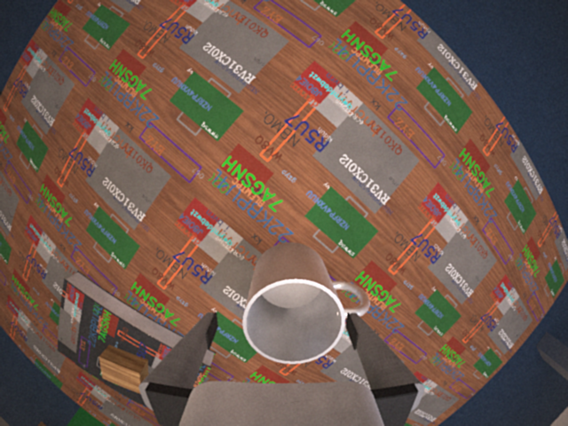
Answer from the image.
How far back from the lens is the book at pixel (114, 327)? Give it in m. Return JSON.
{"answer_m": 0.317}
Check: the mug at pixel (295, 307) nearer than 0.79 meters to camera? Return JSON.
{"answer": true}
Give me the depth of pixel (182, 230). Give it in m. Return JSON.
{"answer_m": 0.330}
Is it pixel (218, 9) or pixel (97, 220) that's closer to the camera? Return JSON.
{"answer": "pixel (218, 9)"}
Estimate depth: pixel (148, 196). Give it in m. Return JSON.
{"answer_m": 0.322}
Depth to the block at pixel (123, 368), please. Give it in m. Return JSON.
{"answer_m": 0.294}
From the camera, how far is pixel (140, 35)? Give it in m. Return JSON.
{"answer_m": 0.284}
How far would I have to move to get from the block at pixel (123, 368) to the mug at pixel (295, 307) in a straight line? Give it in m. Return JSON.
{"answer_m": 0.255}
